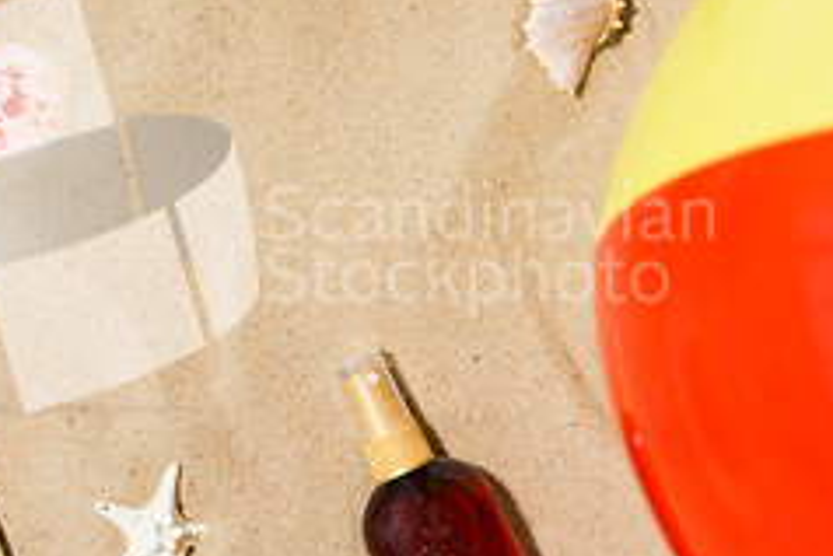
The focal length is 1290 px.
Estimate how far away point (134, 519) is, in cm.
51.9
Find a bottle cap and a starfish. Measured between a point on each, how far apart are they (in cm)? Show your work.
Bottle cap: at (383, 417), depth: about 47.7 cm
Starfish: at (155, 540), depth: about 51.7 cm
Difference in the image plane: about 10.3 cm
Depth difference = 51.7 - 47.7 = 4.0 cm
Total distance = sqrt(difference in the image plane^2 + depth difference^2) = sqrt(10.3^2 + 4.0^2) = 11.0 cm
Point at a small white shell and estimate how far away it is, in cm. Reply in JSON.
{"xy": [572, 12], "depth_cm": 51.0}
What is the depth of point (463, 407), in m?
0.521
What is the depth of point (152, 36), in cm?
53.4
